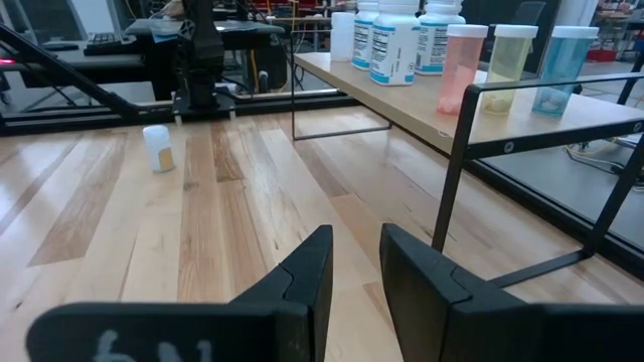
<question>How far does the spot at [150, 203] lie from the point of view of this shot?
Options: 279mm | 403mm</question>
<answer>403mm</answer>
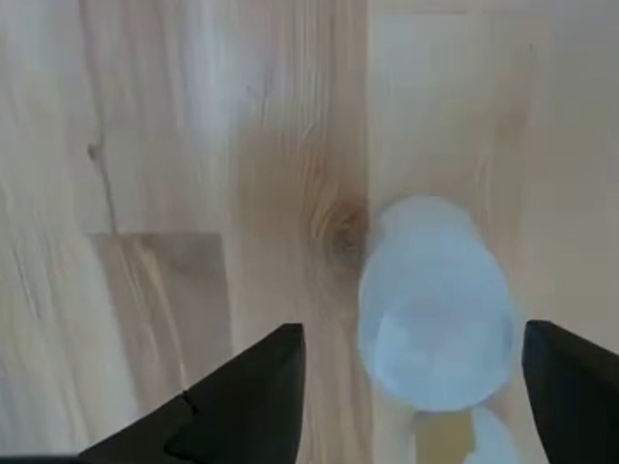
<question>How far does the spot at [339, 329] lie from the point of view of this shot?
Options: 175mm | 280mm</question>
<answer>175mm</answer>
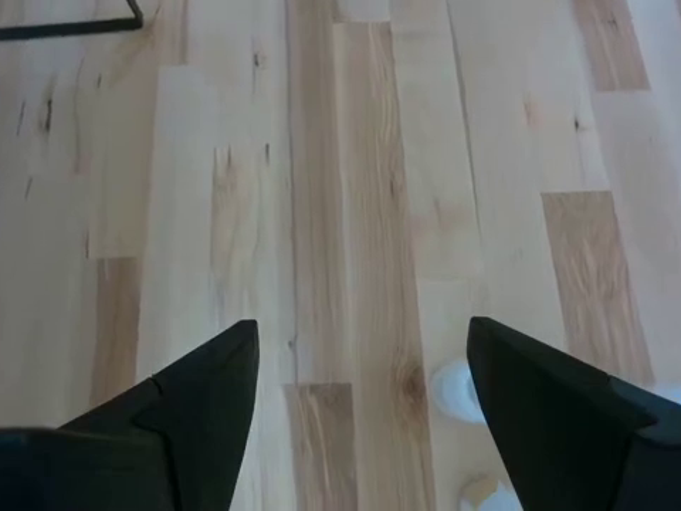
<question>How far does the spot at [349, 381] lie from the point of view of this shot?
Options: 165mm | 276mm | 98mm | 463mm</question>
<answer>276mm</answer>
